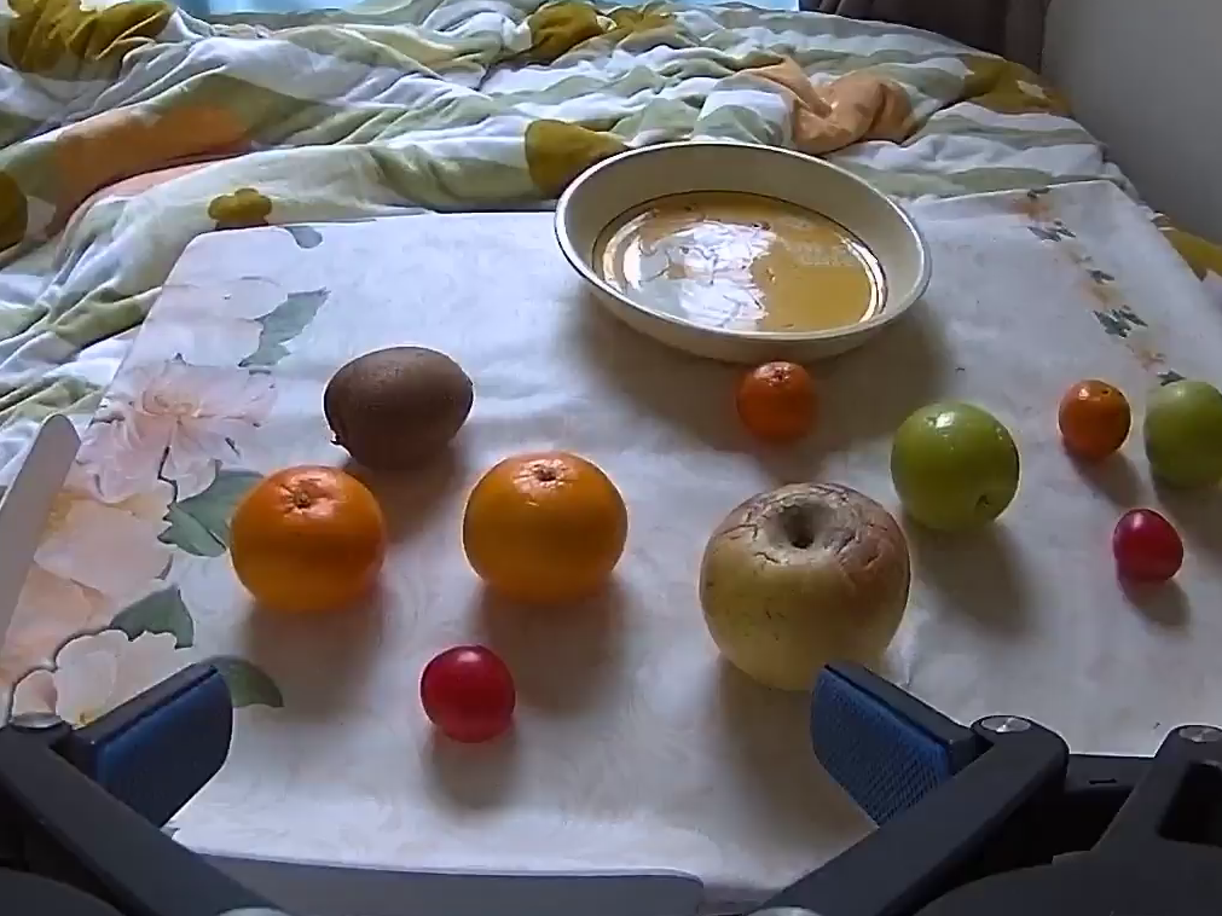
**Question:** Pushing the kiwi rightward: does that bring it nearer the image centre?
**Answer:** yes

**Question:** If the camera pans steadily, which direction, right or left, makes the kiwi drop out of view soonest?
**Answer:** right

